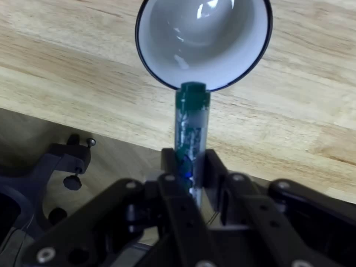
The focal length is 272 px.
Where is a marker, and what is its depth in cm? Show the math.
Pixel: (190, 135)
Endpoints: (175, 141), (205, 143)
Size in the image = √((205 - 175)² + (143 - 141)²) = 30 px
Physical size ≈ 1.8 cm
Distance from the camera = focal length · physical size / size in the image = 272 · 1.8 / 30 = 16.3 cm
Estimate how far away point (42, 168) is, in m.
1.21
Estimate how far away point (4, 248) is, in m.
1.38
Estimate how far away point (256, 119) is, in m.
0.34
